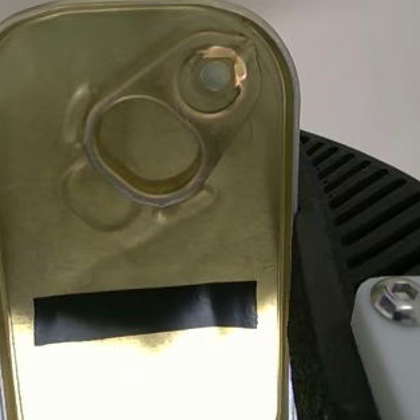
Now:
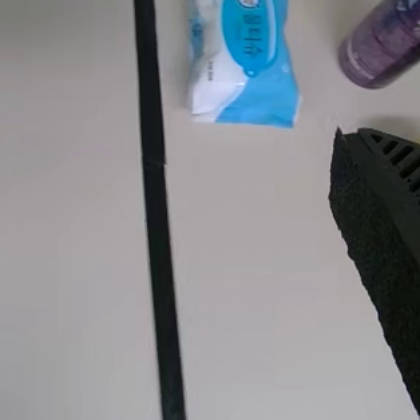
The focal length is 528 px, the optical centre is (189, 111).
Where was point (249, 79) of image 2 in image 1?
out of view
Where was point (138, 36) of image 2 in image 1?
out of view
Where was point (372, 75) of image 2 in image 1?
out of view
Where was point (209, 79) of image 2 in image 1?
out of view
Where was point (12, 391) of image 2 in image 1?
out of view
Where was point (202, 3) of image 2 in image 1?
out of view
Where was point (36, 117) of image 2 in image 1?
out of view
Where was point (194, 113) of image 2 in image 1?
out of view
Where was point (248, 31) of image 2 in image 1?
out of view
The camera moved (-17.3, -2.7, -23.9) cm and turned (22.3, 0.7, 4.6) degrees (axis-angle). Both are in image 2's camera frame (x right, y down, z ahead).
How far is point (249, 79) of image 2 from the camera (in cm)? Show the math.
In image 1: out of view, so can't triangulate
Estimated depth ~ 39.7 cm
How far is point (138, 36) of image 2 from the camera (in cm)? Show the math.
In image 1: out of view, so can't triangulate
Estimated depth ~ 45.3 cm
